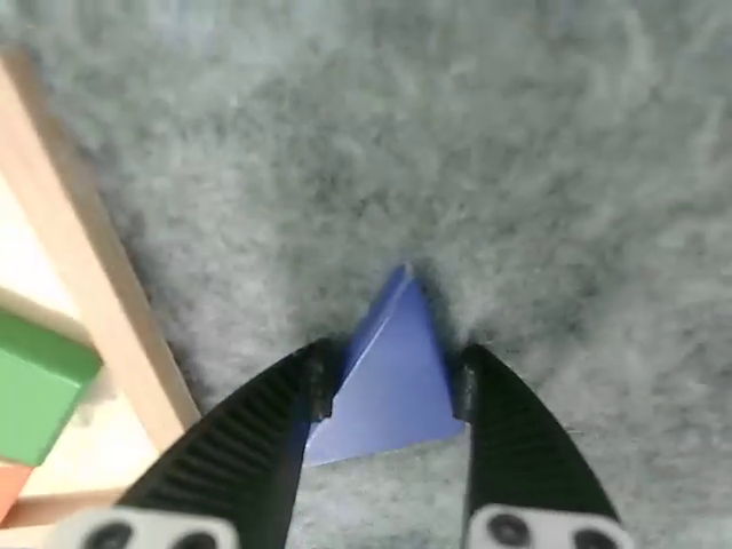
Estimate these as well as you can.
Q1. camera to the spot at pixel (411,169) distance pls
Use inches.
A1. 3.8in

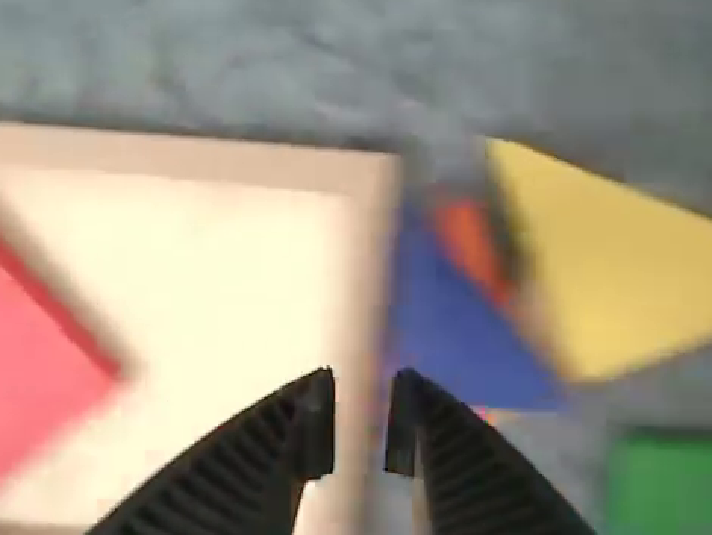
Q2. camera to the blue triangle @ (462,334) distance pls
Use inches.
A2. 7.1in

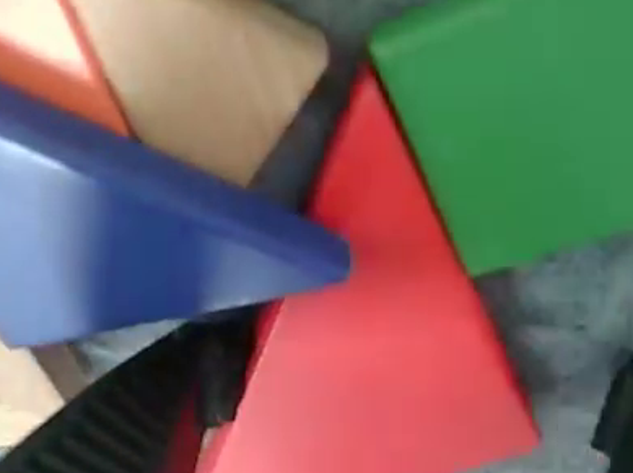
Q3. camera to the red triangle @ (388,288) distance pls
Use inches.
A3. 4.3in

